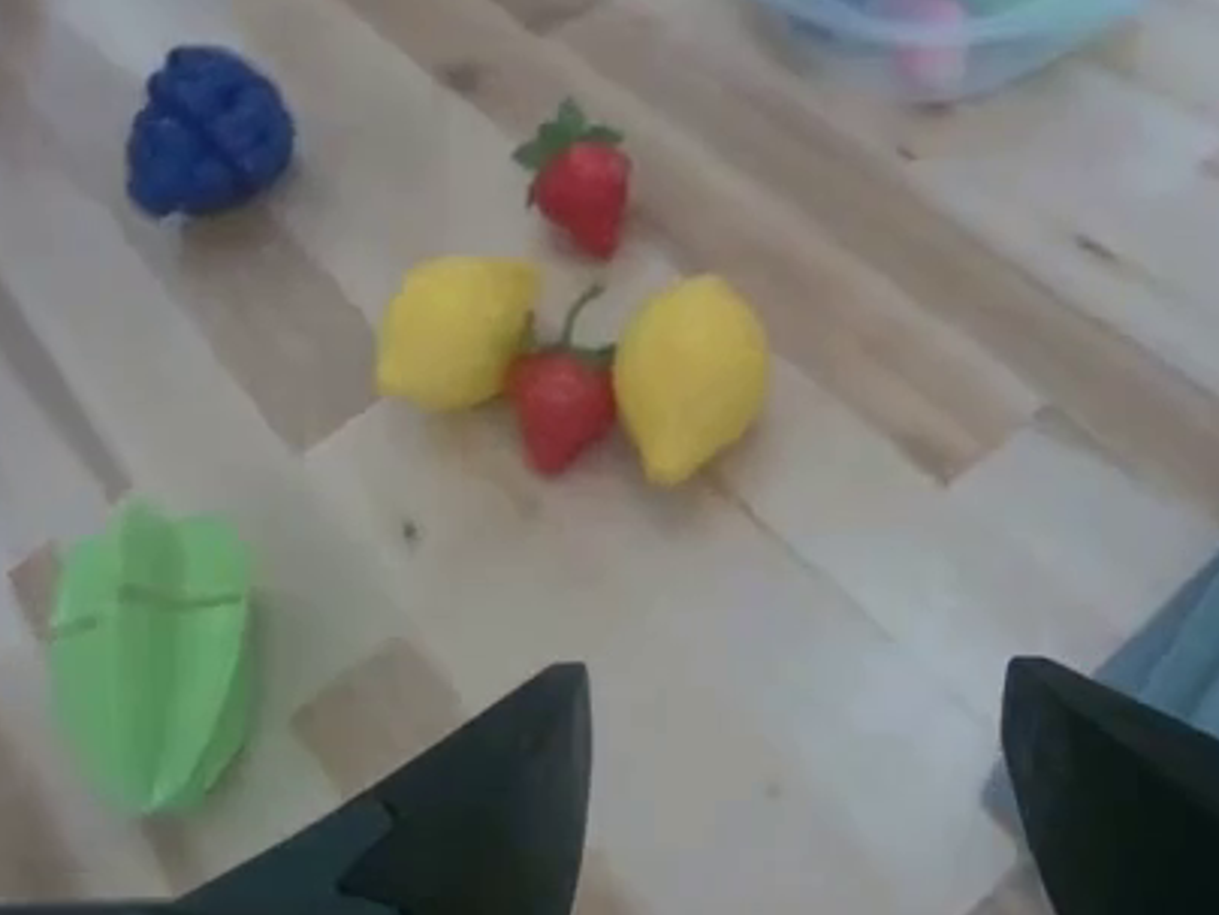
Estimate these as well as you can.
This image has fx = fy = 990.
(1) The strawberry at pixel (577, 188) width?
Solution: 4.0 centimetres
